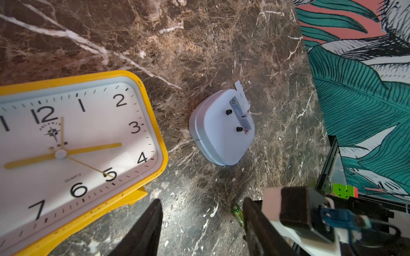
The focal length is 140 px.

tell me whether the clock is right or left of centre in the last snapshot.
Left.

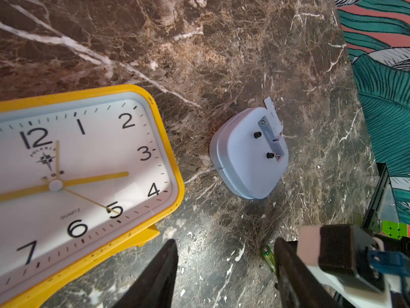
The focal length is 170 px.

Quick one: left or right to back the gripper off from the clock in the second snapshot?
Right.

